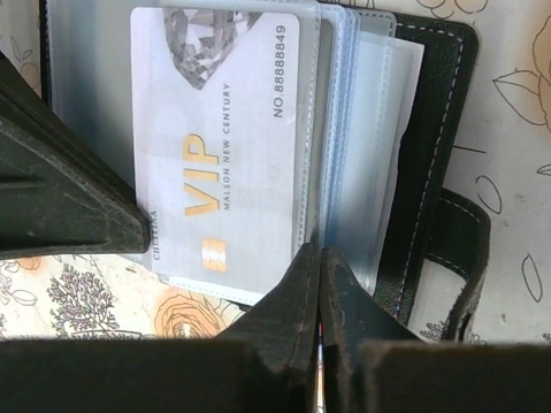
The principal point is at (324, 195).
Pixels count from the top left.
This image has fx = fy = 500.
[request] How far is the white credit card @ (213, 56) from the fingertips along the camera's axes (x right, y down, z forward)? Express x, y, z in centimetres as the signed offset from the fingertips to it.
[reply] (-3.0, -5.7, -1.2)
